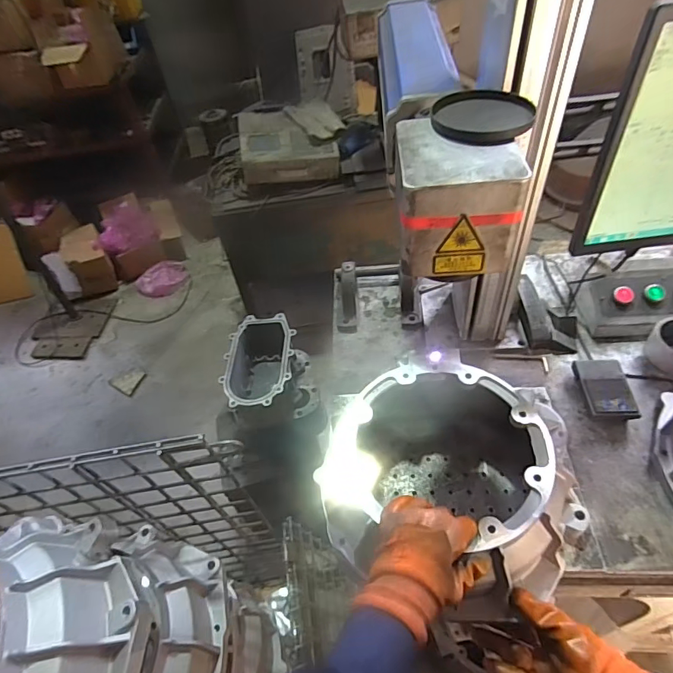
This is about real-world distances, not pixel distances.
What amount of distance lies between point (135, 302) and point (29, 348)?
1.586ft

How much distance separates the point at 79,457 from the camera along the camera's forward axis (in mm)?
551

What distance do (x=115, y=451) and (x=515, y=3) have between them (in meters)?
0.65

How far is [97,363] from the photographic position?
6.382 feet

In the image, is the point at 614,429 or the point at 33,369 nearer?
the point at 614,429

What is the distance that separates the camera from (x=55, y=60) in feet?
5.97

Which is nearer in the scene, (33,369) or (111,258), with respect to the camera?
(33,369)

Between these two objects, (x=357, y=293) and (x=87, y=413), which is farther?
(x=87, y=413)

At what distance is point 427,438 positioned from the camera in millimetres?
700

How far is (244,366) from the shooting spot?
116.3cm

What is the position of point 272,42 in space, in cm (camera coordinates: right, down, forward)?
(-32.2, -148.6, 231.2)

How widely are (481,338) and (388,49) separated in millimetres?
477

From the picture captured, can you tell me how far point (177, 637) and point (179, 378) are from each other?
138.2 centimetres

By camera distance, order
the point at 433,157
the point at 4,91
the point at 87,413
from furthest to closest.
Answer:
the point at 4,91
the point at 87,413
the point at 433,157

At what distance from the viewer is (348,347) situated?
0.84 m

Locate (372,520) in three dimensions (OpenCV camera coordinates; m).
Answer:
(0.040, 0.202, 0.501)

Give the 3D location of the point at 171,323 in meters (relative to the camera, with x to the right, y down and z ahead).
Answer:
(-0.746, -0.059, 2.054)

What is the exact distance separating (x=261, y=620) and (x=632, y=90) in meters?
0.90

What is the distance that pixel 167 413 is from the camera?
1740mm

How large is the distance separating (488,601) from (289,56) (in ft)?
8.25

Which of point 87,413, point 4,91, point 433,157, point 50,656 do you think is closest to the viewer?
point 433,157

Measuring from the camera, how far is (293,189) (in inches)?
59.19

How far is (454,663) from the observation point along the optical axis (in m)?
1.08
